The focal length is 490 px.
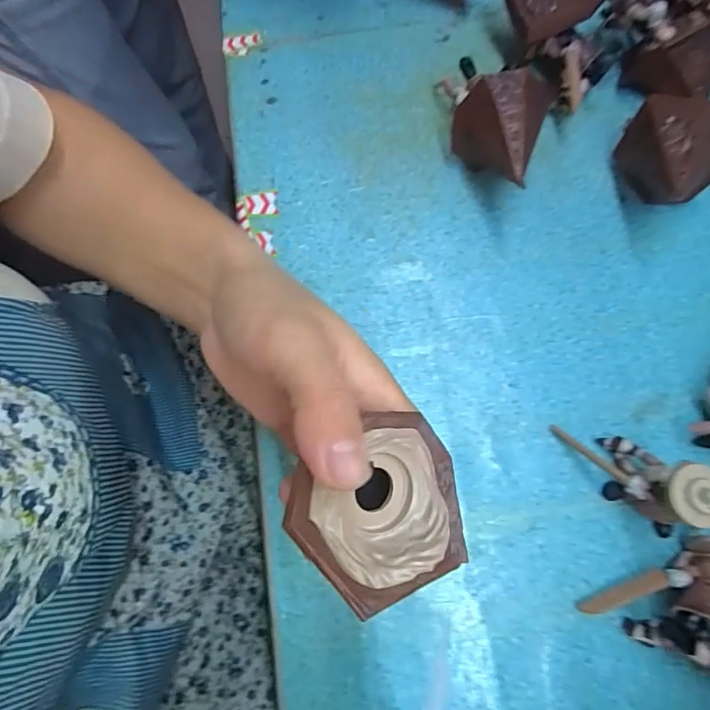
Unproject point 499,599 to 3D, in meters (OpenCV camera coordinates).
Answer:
(0.075, 0.123, 0.253)

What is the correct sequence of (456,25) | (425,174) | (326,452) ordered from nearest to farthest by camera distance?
(326,452) → (425,174) → (456,25)

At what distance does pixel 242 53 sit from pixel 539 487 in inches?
14.05

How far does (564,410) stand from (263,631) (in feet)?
0.991

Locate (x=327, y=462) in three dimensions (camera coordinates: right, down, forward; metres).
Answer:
(-0.008, 0.033, 0.156)

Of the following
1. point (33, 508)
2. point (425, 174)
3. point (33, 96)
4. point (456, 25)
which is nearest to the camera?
point (33, 508)

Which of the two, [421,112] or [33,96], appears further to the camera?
[421,112]

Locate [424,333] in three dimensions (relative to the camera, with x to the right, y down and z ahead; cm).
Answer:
(4.3, -1.4, 29.0)

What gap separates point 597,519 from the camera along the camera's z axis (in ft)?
0.855

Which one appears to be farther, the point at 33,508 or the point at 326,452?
the point at 33,508

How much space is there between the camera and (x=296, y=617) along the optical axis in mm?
256

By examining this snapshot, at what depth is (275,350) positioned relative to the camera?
0.546 ft

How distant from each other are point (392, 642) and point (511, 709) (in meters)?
0.063

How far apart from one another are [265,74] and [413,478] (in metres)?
0.307

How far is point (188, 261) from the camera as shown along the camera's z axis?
0.226 m

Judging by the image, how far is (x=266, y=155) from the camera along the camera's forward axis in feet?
1.066

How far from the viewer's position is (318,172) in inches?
12.63

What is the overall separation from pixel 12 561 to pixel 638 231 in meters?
0.357

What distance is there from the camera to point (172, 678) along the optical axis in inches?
14.83

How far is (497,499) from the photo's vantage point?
0.266 m

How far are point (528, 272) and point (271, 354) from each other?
0.648 feet

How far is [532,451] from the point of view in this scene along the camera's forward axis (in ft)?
0.888
